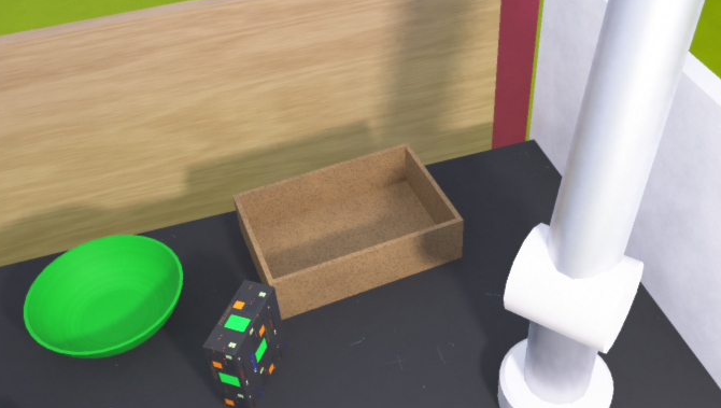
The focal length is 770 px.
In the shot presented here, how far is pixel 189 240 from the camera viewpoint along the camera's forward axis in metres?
0.816

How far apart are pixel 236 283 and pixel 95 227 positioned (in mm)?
328

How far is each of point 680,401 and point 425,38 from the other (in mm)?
523

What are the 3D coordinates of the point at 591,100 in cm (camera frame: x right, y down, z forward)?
(14.2, -6.4, 47.1)

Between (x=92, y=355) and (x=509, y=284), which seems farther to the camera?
(x=92, y=355)

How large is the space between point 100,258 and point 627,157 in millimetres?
524

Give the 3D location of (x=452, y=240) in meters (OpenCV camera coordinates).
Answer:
(0.090, 0.036, 0.750)

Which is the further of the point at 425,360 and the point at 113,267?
the point at 113,267

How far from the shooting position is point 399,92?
0.999 metres

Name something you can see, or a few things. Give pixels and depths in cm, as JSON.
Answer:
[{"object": "box", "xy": [245, 346], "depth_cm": 61.7}, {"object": "bin", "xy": [347, 225], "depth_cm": 81.2}, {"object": "bowl", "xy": [103, 296], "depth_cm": 76.0}]

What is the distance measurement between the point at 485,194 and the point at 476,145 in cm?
27.3

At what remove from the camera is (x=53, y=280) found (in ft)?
2.441

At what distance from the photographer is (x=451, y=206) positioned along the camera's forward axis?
752 mm

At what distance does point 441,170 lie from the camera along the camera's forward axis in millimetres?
871

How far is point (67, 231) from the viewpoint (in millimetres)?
998

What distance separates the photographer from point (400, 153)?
82.9 centimetres

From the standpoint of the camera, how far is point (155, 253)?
0.761 m

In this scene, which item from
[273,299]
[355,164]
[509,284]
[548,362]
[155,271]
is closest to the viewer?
[509,284]
